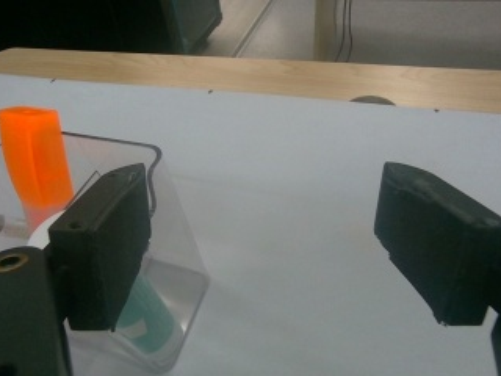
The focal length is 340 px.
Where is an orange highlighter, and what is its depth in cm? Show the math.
Location: (30, 132)
Opposite edges: (8, 171), (66, 159)
Apparent span = √((66 − 8)² + (171 − 159)²) = 59 px
Physical span ≈ 2.3 cm
Distance from the camera = focal length × physical span / apparent span = 340 × 2.3 / 59 = 13.3 cm
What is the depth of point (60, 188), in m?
0.146
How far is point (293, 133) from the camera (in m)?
0.279
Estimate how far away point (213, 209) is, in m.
0.238
